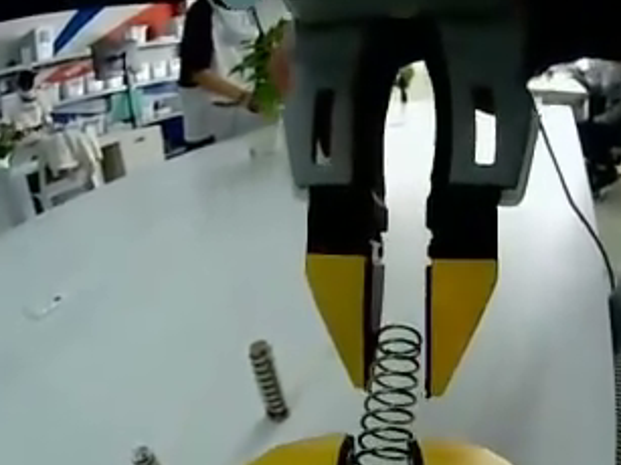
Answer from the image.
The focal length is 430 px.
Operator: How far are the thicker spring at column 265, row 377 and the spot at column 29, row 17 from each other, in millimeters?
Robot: 4545 millimeters
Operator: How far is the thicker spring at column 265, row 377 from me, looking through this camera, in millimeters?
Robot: 245 millimeters
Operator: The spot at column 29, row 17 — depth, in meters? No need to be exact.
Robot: 3.11 meters
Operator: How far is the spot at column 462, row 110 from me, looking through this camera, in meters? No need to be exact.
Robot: 0.13 meters
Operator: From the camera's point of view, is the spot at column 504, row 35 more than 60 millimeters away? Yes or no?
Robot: yes
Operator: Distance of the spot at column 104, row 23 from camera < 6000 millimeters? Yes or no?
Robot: yes
